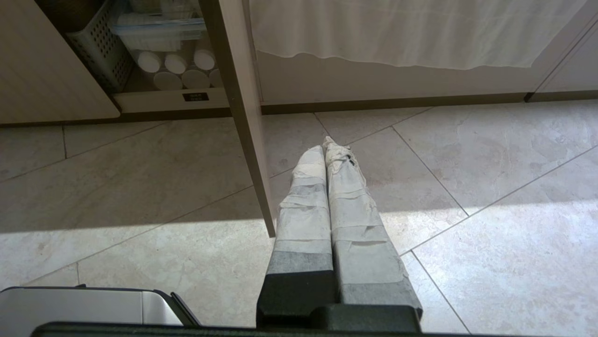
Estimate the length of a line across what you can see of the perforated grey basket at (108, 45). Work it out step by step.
Real size ≈ 18.4 cm
Edge pixels: (91, 20), (129, 74)
Apparent size = √((129 − 91)² + (74 − 20)²) = 66 px
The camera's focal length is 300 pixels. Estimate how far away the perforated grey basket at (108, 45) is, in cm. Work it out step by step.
Distance from the camera = focal length × real size / apparent size = 300 × 18.4 / 66 = 83.6 cm
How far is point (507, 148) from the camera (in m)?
0.888
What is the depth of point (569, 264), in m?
0.704
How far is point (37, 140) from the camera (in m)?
0.917
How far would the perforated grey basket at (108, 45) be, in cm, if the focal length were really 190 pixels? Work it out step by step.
Distance from the camera = focal length × real size / apparent size = 190 × 18.4 / 66 = 53.0 cm
